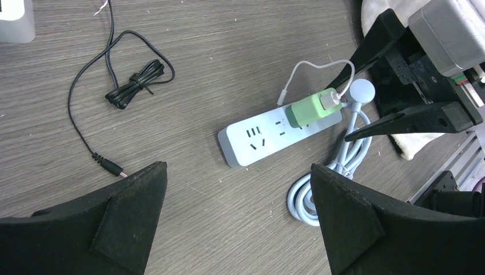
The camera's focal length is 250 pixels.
the power strip side relative to gripper (left/right): right
the green adapter from gripper fingertips: 140 millimeters
